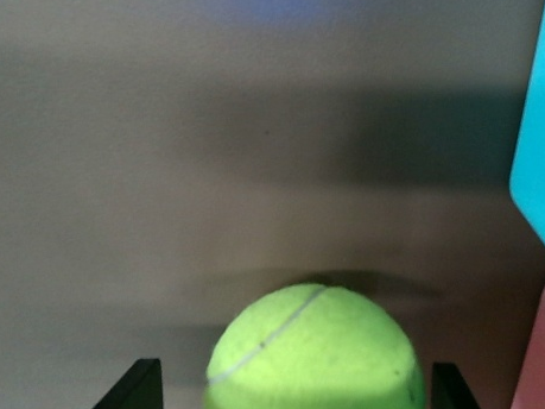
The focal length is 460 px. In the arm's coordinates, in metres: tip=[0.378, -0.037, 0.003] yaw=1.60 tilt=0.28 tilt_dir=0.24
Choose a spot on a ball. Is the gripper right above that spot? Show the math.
Ball: at (317, 395)
Spot straight below the gripper: (300, 360)
Gap right in the picture ≈ 0.006 m
Gap up in the picture ≈ 0.027 m, ignoring height (the point only appears below the landing spot because of the viewpoint)
Picture right, in the arm's axes = (cos(yaw), sin(yaw)) = (cos(1.60), sin(1.60)) = (-0.029, 1.000)
Picture up, in the arm's axes = (-sin(yaw), cos(yaw)) = (-1.000, -0.029)
Move = gap right · picture right + gap up · picture up = 0.006 · (-0.029, 1.000) + 0.027 · (-1.000, -0.029) = (-0.027, 0.005) m
Target = tip + move = (0.378, -0.037) + (-0.027, 0.005) = (0.351, -0.032) m
Length of the move = √((-0.027)² + 0.005²) = 0.027 m
Lined up (within 0.02 m)? 0.027 ≥ 0.02, so no
